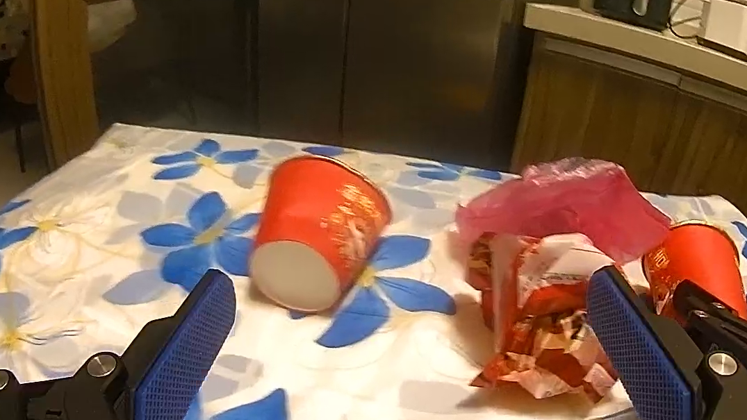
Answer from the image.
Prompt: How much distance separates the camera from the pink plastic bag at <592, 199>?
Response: 22.2 centimeters.

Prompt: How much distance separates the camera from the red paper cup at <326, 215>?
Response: 22.7 centimeters.

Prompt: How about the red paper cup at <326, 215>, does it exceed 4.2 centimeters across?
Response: Yes.

